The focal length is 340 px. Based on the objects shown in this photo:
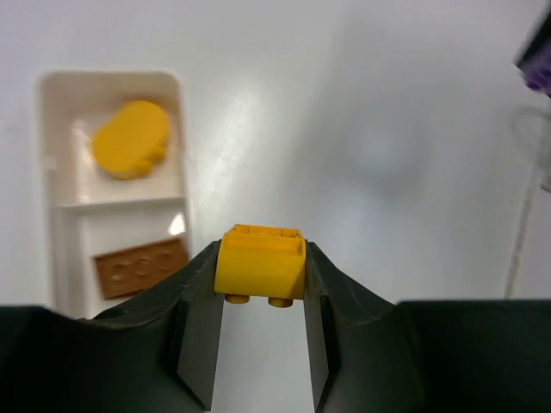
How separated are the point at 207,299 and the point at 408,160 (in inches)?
11.55

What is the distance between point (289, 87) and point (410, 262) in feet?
0.679

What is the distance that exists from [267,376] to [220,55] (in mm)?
288

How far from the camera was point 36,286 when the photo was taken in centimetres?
25.3

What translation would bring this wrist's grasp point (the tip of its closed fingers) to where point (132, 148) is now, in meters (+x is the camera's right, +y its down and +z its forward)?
(-0.103, -0.062, 0.102)

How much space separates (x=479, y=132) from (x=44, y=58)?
42.7 cm

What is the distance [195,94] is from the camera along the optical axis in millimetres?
299

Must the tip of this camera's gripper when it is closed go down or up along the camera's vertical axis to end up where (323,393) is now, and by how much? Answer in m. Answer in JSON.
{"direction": "down", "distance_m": 0.026}

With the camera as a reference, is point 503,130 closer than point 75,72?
No

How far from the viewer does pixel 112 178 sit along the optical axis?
274 millimetres

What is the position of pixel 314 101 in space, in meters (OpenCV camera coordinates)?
(0.035, -0.101, 0.325)

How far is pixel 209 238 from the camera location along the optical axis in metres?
0.288

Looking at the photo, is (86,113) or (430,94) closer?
(86,113)

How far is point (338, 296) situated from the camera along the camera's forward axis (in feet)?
0.276

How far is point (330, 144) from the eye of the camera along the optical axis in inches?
12.75

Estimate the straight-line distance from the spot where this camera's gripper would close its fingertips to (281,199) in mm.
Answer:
160

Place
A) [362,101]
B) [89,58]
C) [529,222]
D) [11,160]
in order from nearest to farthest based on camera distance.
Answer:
1. [11,160]
2. [89,58]
3. [362,101]
4. [529,222]

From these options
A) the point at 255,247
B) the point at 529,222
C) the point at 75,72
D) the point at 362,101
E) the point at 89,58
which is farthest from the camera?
the point at 529,222

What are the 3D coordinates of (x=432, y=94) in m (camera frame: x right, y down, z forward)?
(0.165, -0.121, 0.360)

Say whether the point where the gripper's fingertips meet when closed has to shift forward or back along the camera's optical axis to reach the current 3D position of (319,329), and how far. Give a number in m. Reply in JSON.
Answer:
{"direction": "back", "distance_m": 0.065}

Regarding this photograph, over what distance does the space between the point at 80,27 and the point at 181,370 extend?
314mm

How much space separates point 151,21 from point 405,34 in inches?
10.15

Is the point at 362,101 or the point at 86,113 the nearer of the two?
the point at 86,113

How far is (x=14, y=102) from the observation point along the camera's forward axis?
264 mm

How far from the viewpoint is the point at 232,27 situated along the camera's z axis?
0.314 metres

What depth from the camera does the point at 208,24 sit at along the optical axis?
0.309 m

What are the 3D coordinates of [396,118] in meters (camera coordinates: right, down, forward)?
(0.121, -0.091, 0.345)
